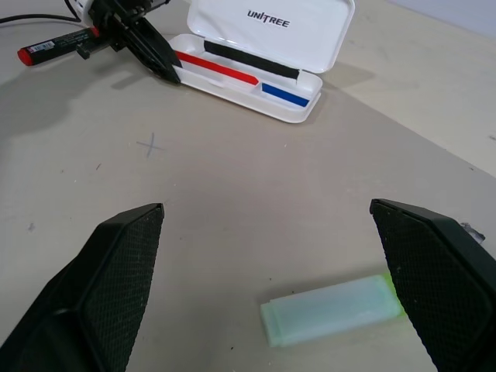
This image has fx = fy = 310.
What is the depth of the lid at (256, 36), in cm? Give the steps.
True size: about 17.9 cm
Edge pixels: (201, 36), (344, 36)
Size in pixels = 344 - 201 = 143 px
Depth = focal length * true size / size in pixels = 310 * 17.9 / 143 = 38.8 cm
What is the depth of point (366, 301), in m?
0.197
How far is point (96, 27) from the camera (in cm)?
34.0
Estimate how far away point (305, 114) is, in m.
0.335
